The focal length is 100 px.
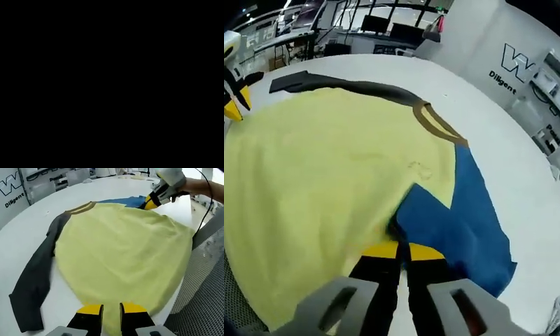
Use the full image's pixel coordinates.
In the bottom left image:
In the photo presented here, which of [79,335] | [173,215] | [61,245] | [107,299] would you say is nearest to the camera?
[79,335]

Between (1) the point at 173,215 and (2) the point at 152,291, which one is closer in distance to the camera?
(2) the point at 152,291

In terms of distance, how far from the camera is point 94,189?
2.053ft

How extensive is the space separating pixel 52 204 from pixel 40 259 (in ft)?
1.641

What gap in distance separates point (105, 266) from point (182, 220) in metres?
0.349

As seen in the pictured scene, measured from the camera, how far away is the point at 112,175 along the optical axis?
1.261 m

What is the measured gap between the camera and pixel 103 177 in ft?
4.030

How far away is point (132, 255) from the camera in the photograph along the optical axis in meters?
0.198

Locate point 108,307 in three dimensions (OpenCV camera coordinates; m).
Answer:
(-0.004, 0.083, 0.135)

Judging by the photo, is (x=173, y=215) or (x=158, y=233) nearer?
(x=158, y=233)

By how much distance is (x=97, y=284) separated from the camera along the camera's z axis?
0.530 feet

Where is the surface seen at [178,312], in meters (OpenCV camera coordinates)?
(0.111, 0.096, 0.116)

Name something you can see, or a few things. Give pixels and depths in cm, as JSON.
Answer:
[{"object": "white table", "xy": [23, 235], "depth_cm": 30.0}, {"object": "yellow shirt", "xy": [127, 249], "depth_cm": 20.9}]

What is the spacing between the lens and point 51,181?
1311 millimetres

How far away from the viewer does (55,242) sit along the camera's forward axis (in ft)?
0.748

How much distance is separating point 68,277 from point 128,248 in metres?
0.135

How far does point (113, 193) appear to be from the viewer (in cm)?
51.1

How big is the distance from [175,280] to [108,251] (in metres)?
0.145
